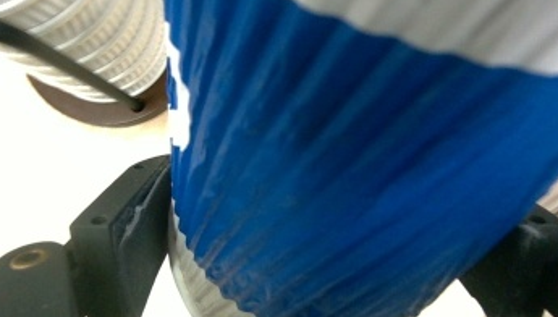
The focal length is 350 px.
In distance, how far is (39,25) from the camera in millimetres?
109

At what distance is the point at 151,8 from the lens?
16.5 centimetres

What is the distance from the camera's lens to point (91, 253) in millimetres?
59

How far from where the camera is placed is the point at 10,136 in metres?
0.206

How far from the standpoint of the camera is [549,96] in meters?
0.037

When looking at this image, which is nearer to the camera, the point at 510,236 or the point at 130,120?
the point at 510,236

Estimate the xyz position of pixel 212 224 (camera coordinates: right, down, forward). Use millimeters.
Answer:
(-11, 11, 60)

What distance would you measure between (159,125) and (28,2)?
12.0cm

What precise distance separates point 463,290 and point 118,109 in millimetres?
244

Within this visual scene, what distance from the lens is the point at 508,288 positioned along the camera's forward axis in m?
0.063

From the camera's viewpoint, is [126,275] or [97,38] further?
[97,38]

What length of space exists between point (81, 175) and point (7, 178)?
44 mm

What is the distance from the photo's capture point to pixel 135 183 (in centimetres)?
7.6

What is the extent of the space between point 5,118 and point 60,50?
0.121 metres

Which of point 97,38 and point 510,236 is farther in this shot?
point 97,38

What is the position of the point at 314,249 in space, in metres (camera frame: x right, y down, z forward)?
(0.005, 0.014, 0.054)

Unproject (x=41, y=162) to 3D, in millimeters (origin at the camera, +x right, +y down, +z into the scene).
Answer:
(-145, 2, 207)

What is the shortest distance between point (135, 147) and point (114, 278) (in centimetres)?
16.6

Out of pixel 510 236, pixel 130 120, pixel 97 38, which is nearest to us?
pixel 510 236

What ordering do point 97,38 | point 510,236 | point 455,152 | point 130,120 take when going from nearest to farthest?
point 455,152 < point 510,236 < point 97,38 < point 130,120

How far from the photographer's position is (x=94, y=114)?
0.202 m

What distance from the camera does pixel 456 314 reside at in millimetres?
228

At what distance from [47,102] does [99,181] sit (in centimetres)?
5.5
